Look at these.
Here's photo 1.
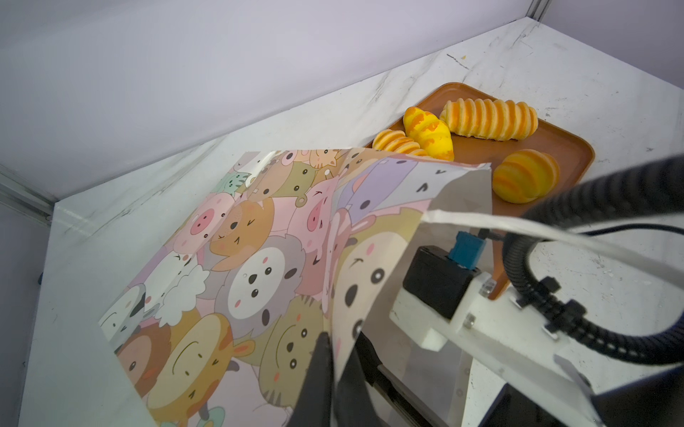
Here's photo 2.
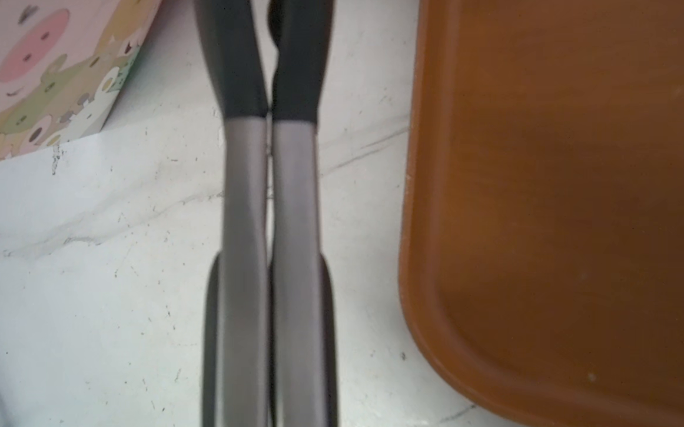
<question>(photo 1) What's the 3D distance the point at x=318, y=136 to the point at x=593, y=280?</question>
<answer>17.1 in</answer>
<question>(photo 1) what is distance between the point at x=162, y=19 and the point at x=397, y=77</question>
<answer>16.7 in</answer>
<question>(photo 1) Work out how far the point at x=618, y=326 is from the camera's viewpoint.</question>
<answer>10.5 in</answer>
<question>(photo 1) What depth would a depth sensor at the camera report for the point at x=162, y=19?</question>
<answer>13.6 in</answer>
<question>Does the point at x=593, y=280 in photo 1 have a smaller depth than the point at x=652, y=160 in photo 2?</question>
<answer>nope</answer>
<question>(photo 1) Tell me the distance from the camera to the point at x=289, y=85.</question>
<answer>19.5 in</answer>
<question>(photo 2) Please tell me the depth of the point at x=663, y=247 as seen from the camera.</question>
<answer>4.6 in</answer>
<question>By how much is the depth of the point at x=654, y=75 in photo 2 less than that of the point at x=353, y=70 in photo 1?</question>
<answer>16.3 in</answer>
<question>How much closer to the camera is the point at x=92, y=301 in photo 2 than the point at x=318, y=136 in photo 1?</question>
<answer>8.7 in</answer>
